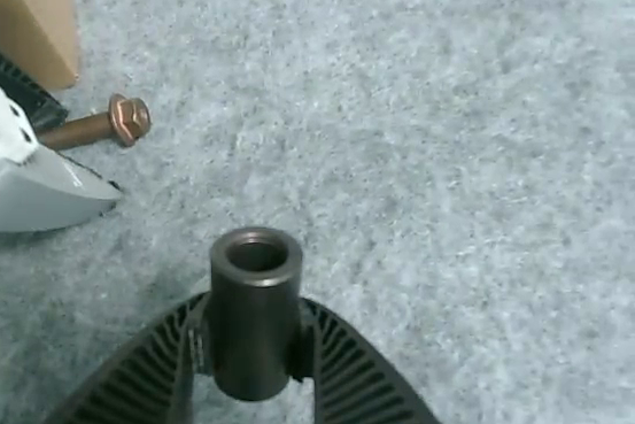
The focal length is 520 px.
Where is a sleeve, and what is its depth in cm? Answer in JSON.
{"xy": [254, 302], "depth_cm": 10.4}
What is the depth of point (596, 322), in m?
0.154
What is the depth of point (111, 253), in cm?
18.8
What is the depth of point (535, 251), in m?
0.165
